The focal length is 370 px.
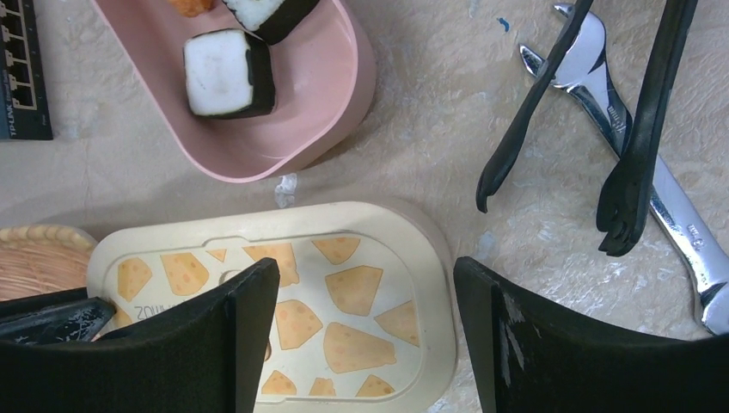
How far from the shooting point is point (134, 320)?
0.623ft

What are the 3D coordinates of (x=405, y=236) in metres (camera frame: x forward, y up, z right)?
(0.152, -0.010, 0.014)

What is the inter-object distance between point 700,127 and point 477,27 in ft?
0.353

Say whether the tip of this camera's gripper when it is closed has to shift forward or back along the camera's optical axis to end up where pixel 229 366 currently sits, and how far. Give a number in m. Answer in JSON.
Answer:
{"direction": "back", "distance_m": 0.050}

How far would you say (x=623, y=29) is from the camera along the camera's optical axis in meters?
0.163

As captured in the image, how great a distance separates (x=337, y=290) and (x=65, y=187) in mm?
230

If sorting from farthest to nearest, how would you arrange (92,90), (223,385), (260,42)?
(92,90) > (260,42) > (223,385)

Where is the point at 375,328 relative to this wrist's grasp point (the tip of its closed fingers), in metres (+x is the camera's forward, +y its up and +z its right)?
(0.012, -0.024, 0.004)

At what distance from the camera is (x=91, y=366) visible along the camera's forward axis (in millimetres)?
50

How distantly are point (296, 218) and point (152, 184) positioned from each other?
5.34 inches

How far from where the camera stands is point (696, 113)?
16.1 cm

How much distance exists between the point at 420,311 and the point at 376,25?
0.142 metres

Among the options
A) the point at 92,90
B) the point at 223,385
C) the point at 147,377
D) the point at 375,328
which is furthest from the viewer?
the point at 92,90

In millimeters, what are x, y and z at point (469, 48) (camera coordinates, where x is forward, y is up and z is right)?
(181, 79, 48)

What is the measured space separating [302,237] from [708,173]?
182 mm

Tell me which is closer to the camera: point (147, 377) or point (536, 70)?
point (147, 377)

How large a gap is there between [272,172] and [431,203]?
82mm

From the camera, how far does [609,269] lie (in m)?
0.179

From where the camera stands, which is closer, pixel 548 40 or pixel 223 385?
pixel 223 385

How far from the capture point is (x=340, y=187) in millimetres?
208

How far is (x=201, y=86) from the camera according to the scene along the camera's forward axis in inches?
7.49

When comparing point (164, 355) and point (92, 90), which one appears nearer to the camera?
point (164, 355)

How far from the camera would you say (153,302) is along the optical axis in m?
0.185

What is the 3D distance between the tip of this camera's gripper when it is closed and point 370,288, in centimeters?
1.2

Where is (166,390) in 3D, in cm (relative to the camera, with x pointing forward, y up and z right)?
(6.8, -3.3, -3.8)

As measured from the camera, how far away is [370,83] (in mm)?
173

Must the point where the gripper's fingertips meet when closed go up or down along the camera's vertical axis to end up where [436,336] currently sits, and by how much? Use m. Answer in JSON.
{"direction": "down", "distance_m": 0.026}
